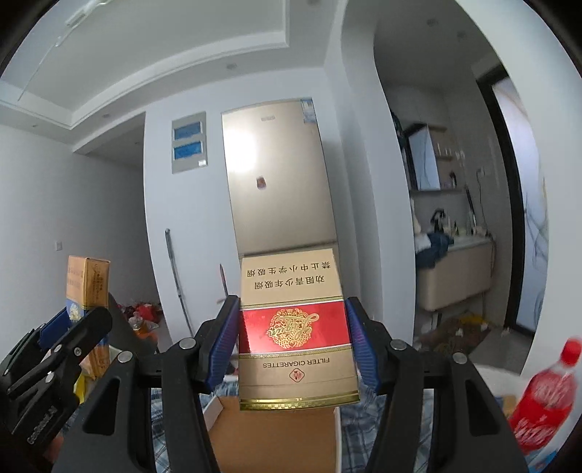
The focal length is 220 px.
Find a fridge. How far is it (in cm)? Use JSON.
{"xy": [273, 153], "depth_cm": 109.1}
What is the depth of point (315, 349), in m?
0.10
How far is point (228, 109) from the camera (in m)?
1.55
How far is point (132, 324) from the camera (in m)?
2.08
